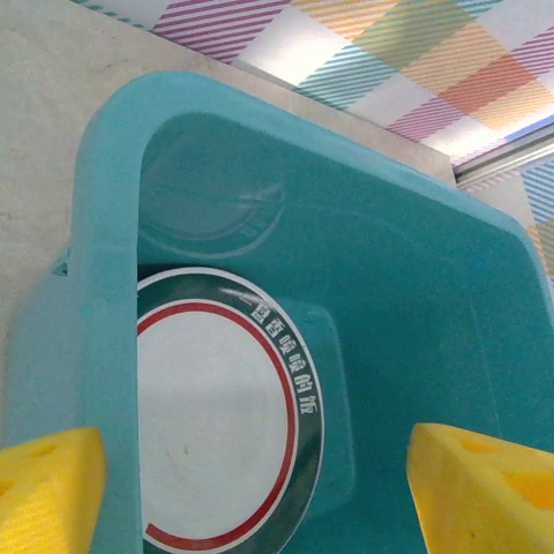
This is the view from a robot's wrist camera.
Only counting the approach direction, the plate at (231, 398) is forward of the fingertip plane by 16.5 cm.
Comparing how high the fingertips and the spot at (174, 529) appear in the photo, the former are higher.
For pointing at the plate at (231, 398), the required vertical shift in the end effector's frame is down.
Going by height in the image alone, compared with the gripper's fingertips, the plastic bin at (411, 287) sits higher.
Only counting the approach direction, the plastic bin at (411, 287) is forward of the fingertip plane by 25.1 cm.
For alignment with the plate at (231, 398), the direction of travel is left.
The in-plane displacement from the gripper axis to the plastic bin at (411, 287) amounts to 12.6 cm right and 9.2 cm down.
